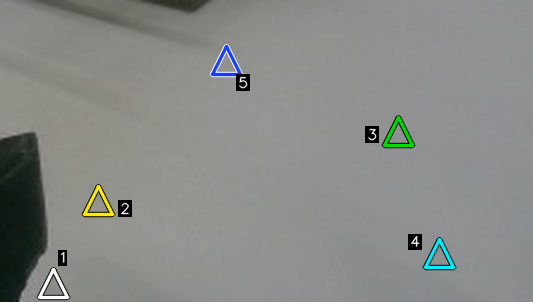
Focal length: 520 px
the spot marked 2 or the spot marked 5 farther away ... spot marked 5
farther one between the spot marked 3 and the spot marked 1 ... spot marked 3
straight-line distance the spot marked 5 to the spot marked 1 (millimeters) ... 159
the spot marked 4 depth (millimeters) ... 198
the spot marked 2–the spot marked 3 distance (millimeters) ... 141
